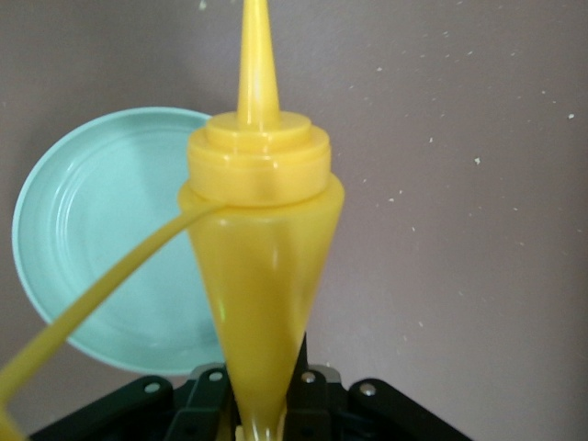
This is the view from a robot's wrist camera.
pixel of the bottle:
[262, 239]
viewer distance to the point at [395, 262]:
30.7 cm
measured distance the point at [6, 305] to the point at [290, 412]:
27.7 cm
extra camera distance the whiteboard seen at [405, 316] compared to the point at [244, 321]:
not visible
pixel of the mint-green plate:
[93, 239]
